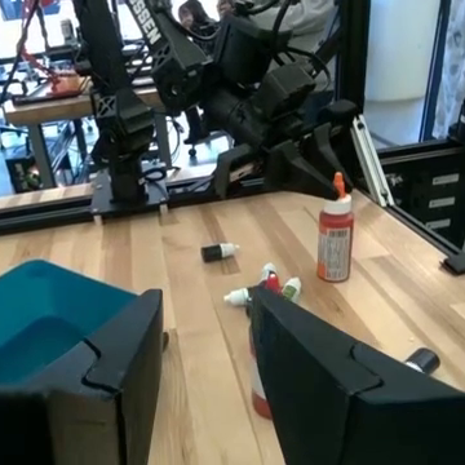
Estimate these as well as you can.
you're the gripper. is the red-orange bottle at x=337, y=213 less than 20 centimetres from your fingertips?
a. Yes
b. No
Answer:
b. No
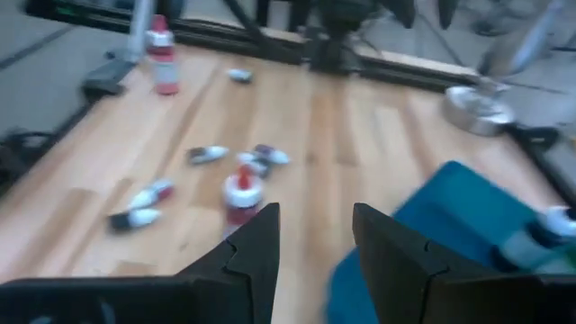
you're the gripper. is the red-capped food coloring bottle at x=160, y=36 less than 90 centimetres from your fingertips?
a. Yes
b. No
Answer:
a. Yes
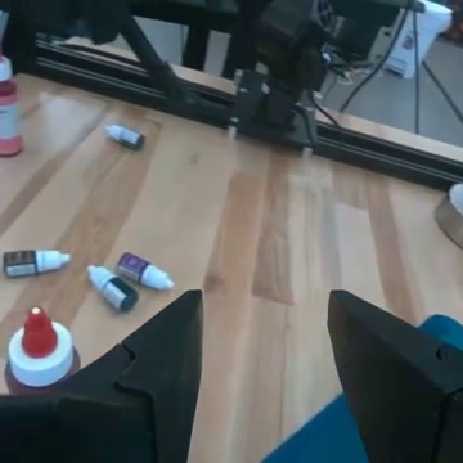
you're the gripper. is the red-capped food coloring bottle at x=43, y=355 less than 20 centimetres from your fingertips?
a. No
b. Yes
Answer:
b. Yes
